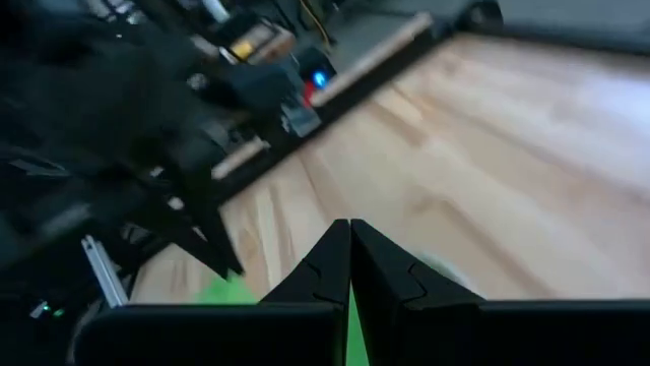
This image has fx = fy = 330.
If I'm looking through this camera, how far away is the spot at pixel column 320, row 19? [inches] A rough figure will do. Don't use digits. one hundred fifty-nine inches
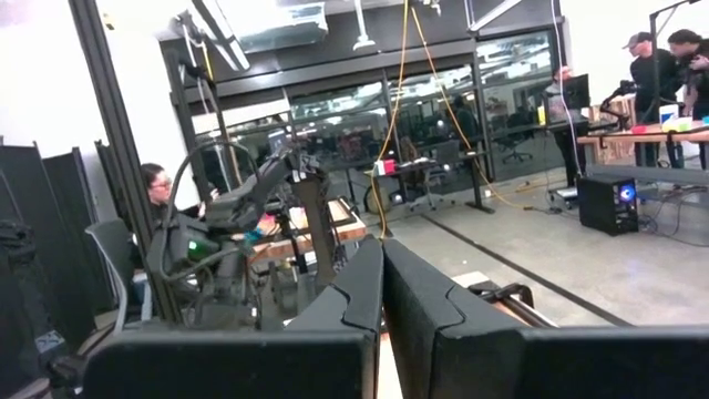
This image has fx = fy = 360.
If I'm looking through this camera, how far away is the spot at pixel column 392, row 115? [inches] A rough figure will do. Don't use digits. one hundred eighty-eight inches
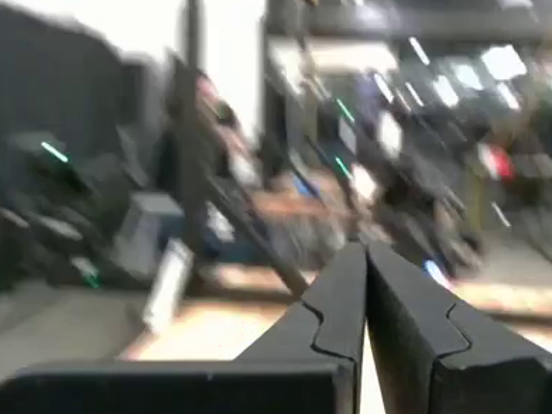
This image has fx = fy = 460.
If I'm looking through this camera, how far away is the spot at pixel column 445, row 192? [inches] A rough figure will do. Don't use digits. twenty-four inches
